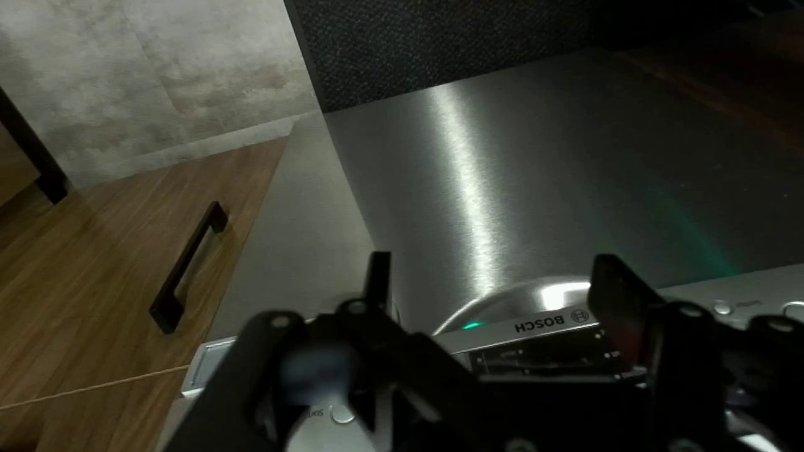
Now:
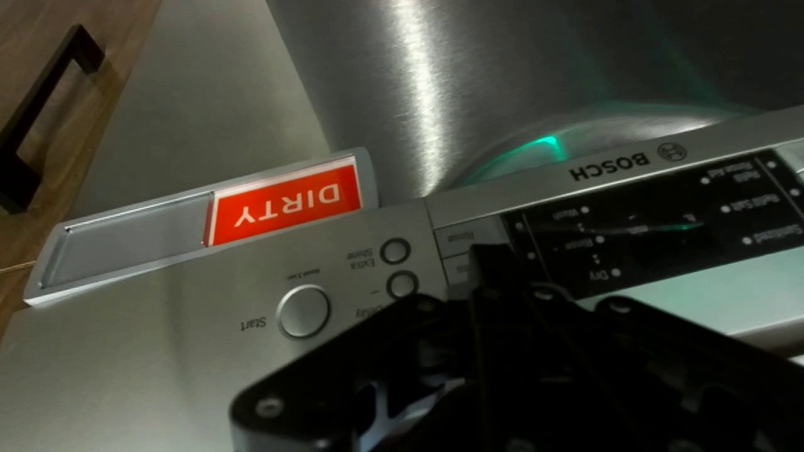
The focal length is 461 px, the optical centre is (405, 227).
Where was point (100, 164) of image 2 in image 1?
[226, 303]
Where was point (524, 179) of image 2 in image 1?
[486, 330]
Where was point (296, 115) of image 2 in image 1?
[353, 274]
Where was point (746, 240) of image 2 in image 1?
[617, 376]
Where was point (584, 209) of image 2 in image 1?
[520, 351]
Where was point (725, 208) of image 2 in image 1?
[606, 355]
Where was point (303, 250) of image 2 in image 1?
hidden
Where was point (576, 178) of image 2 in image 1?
[518, 330]
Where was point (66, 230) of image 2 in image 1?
[207, 348]
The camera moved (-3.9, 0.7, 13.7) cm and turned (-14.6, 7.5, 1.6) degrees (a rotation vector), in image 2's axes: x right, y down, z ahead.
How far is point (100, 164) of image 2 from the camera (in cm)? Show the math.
Same point in image 1: (226, 303)
Lens distortion: small
Without the rotation = (226, 303) rotated by (14.6, -7.5, -1.6) degrees = (155, 192)
Parallax in x = 155 - 100 = 55 px
Pixels from centre = 155 - 405 = -250 px
Depth = (focal length × move right - pixels from centre × move ahead) / parallax = (461 × (-3.9) - (-250) × 13.7) / 55 = (-1797.9 - (-3425)) / 55 = 1627.1 / 55 = 29.6 cm
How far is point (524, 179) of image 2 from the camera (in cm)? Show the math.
Same point in image 1: (486, 330)
Lens distortion: small
Without the rotation = (486, 330) rotated by (14.6, -7.5, -1.6) degrees = (425, 209)
Parallax in x = 425 - 524 = -99 px
Pixels from centre = 425 - 405 = 20 px
Depth = (focal length × move right - pixels from centre × move ahead) / parallax = (461 × (-3.9) - 20 × 13.7) / (-99) = (-1797.9 - 274) / (-99) = -2071.9 / (-99) = 20.9 cm
